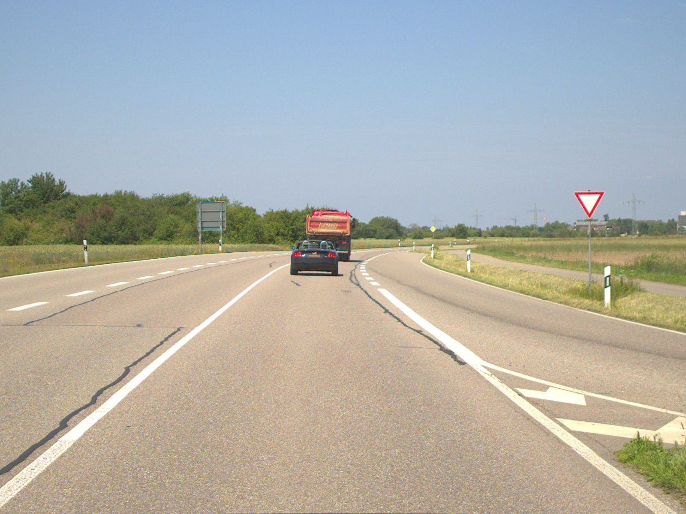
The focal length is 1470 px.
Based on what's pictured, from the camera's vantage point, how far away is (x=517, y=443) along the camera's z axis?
10839 mm

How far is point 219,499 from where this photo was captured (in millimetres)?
8395

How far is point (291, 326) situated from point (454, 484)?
14.8 meters

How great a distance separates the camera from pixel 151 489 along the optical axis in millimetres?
8672

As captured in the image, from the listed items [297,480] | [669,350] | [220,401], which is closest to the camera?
[297,480]

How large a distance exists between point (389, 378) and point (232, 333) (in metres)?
6.44

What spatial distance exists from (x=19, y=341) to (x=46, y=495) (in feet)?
36.9

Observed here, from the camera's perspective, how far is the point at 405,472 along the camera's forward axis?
9.39 m

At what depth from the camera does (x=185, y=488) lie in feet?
28.6

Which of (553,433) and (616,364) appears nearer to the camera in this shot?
(553,433)

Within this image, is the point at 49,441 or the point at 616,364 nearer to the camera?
the point at 49,441

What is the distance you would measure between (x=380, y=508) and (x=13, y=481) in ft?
7.44

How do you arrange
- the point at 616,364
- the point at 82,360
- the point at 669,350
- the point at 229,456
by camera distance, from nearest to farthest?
the point at 229,456 < the point at 82,360 < the point at 616,364 < the point at 669,350

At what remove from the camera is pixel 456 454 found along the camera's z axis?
33.6ft

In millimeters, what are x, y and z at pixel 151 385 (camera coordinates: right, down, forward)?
(-1848, 1237, 14191)

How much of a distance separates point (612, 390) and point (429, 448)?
4.77m

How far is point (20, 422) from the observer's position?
1149cm

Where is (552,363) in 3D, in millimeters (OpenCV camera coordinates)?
(2516, 1275, 17702)

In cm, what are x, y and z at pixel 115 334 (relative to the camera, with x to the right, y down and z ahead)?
(-321, 109, 2072)

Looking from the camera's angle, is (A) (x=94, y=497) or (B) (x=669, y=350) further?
(B) (x=669, y=350)

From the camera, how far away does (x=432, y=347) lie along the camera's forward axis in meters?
19.5

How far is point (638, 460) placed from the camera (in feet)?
31.6

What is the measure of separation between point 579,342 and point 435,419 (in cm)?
977
